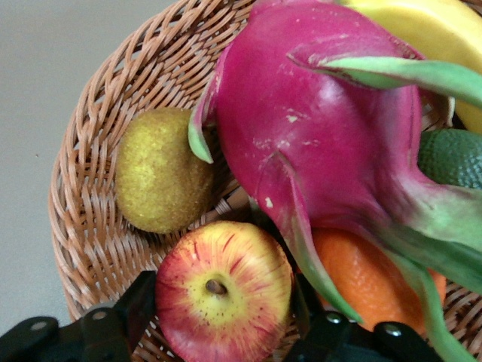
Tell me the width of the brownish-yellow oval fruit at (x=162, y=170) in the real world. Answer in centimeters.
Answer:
4.9
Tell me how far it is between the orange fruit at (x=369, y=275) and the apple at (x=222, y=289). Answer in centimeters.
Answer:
6.8
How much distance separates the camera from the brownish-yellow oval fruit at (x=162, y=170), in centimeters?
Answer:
14.1
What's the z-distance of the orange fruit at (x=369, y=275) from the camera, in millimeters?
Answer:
132
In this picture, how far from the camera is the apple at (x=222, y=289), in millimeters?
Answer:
137
